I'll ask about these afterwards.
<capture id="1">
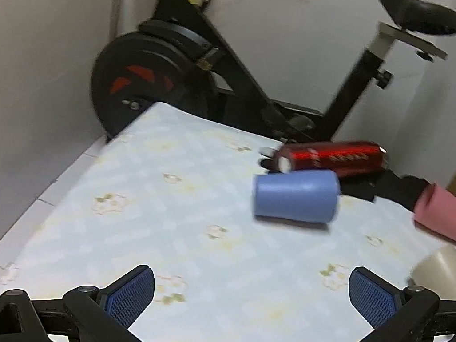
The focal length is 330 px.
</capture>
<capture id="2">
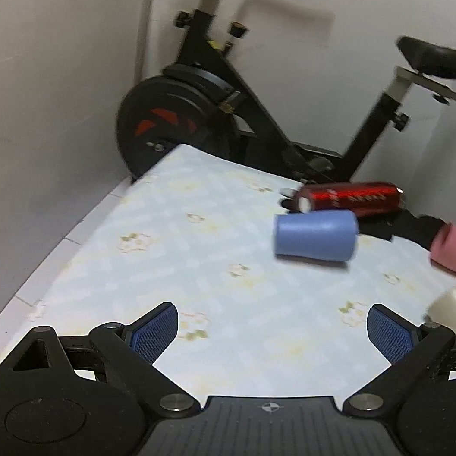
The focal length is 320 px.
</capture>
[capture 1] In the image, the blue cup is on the right.
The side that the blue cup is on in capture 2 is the right.
